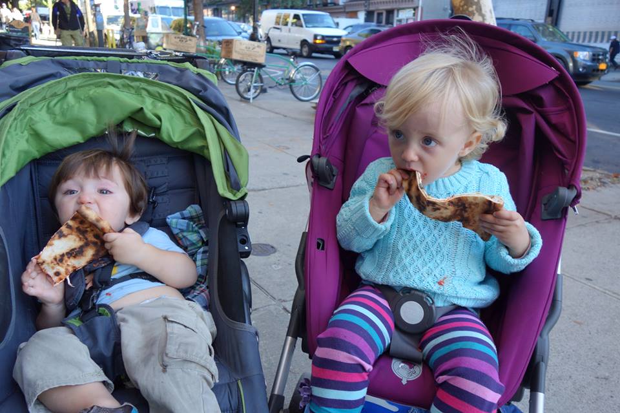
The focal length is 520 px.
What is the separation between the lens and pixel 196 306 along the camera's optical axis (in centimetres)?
192

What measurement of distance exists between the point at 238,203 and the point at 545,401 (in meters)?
1.66

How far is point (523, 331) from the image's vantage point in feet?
5.40

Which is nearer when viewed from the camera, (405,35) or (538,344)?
(538,344)

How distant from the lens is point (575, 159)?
178 centimetres

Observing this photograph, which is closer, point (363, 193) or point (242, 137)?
point (363, 193)

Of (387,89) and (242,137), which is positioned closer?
(387,89)

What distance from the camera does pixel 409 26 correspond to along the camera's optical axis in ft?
6.84

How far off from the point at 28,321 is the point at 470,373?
1520 millimetres

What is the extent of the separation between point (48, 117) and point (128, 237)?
60 centimetres

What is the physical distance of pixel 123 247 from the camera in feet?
6.35

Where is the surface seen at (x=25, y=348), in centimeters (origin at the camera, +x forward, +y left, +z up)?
(165, 90, -45)

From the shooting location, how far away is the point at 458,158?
197 centimetres

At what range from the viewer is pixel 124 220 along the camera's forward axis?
2127 mm

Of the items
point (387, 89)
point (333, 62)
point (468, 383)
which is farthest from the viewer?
point (333, 62)

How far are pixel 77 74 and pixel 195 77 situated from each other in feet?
1.58

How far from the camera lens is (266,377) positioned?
250 centimetres

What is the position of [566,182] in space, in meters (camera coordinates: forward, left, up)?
(1.81, -0.89, 0.08)

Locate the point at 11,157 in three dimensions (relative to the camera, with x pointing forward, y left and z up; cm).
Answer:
(192, 110, 18)

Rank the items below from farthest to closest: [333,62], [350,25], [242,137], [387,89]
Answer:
1. [350,25]
2. [333,62]
3. [242,137]
4. [387,89]

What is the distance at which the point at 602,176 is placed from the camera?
577 cm

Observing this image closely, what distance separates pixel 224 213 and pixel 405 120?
776mm

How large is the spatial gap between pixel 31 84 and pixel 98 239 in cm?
73
